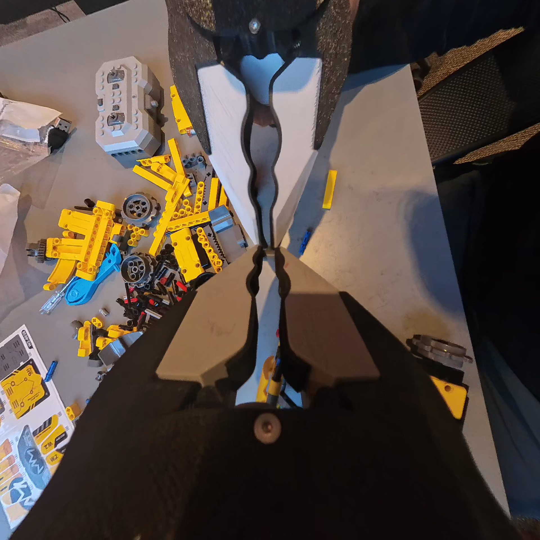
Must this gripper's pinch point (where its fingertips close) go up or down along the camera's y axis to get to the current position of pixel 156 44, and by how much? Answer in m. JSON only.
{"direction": "up", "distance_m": 0.263}

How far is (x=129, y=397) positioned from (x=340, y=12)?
174 millimetres

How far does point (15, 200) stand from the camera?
275mm

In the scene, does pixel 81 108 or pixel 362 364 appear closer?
pixel 362 364

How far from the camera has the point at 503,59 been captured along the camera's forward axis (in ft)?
0.806

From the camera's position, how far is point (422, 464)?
4.5 cm

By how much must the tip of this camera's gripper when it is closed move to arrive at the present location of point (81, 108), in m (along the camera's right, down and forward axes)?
(-0.240, -0.192, 0.137)

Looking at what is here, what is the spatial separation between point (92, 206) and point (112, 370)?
290 mm

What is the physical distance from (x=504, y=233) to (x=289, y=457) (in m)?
0.330

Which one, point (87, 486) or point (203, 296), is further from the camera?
point (203, 296)

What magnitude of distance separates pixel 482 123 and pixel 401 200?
5.52 inches

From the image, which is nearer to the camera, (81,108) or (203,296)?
(203,296)

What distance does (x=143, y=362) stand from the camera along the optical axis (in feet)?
0.220

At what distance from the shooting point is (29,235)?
0.945 feet

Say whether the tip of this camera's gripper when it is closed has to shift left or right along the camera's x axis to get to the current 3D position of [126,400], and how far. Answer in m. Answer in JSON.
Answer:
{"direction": "left", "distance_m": 0.037}

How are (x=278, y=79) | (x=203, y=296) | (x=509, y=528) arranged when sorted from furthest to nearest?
(x=278, y=79)
(x=203, y=296)
(x=509, y=528)

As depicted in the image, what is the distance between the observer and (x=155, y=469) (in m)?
0.044

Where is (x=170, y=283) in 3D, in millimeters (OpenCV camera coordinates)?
(-111, 15, 251)

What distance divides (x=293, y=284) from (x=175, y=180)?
0.215 m

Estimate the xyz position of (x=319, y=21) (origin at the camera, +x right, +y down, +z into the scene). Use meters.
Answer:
(0.024, -0.118, 0.107)

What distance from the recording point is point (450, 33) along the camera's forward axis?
225 mm

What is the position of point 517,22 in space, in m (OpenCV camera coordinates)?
(0.244, -0.244, 0.223)

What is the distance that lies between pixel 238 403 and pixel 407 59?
0.394 metres

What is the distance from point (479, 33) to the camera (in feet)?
0.750

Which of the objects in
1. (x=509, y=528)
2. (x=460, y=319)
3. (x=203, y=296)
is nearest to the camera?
(x=509, y=528)

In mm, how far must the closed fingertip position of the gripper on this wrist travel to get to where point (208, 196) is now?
133

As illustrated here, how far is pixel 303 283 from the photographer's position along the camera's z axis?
0.327 ft
